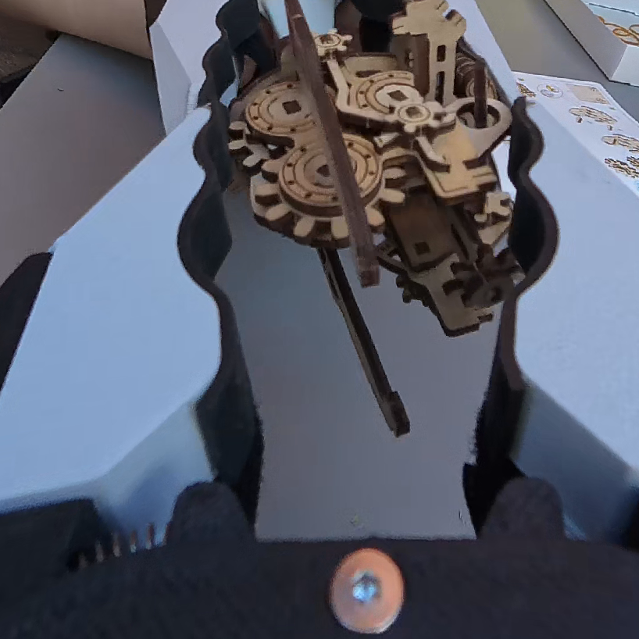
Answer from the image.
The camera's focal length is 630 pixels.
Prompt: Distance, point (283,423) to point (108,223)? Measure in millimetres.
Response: approx. 139 mm

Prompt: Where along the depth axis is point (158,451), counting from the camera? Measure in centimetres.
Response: approx. 7.3 cm

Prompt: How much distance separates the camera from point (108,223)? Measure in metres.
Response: approx. 0.098 m

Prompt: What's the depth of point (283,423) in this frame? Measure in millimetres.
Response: approx. 228 mm

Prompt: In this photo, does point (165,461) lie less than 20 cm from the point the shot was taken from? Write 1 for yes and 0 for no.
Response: 1

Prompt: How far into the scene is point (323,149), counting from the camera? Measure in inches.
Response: approx. 4.8 in

